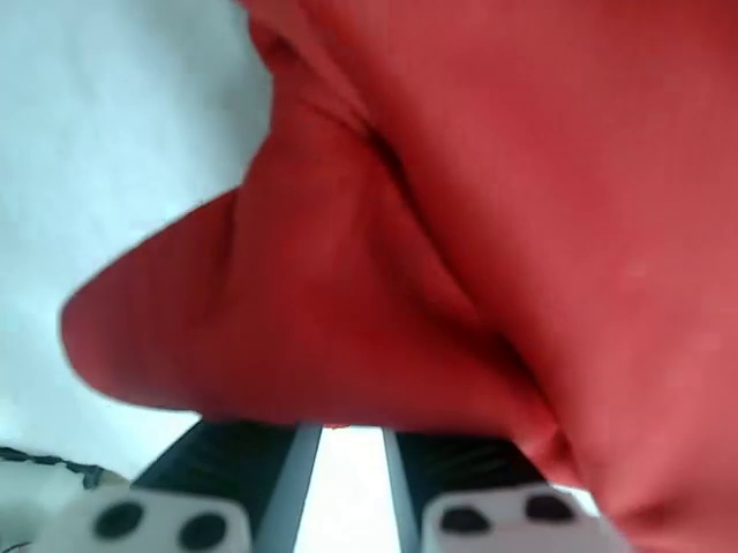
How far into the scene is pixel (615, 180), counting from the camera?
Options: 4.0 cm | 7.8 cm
7.8 cm
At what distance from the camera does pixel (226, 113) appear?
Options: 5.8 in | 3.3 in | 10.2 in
3.3 in
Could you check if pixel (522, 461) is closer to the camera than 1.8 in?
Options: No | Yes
No
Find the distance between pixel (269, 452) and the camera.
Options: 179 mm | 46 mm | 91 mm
91 mm
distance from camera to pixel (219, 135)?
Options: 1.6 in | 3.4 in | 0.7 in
3.4 in
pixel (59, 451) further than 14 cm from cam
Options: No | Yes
Yes
